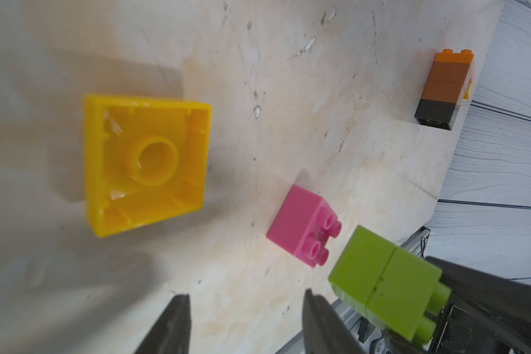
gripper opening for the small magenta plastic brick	2.9 cm
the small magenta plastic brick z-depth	13.8 cm
